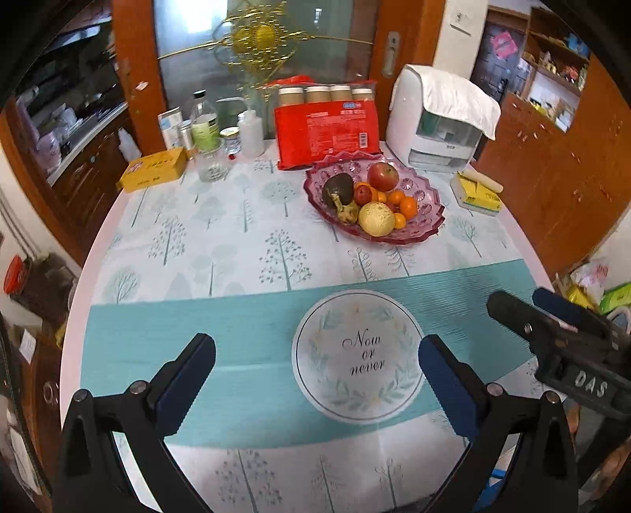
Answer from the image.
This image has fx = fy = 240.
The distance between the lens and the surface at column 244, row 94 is 21.5 inches.
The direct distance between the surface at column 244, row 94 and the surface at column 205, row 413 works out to 29.6 inches.
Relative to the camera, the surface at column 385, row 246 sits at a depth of 17.2 inches.
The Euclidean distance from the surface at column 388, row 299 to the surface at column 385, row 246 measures 4.4 inches.
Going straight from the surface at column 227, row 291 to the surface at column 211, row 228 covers 5.8 inches.
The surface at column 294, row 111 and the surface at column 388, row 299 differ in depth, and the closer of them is the surface at column 388, row 299.
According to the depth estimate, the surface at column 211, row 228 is 17.2 inches from the camera.
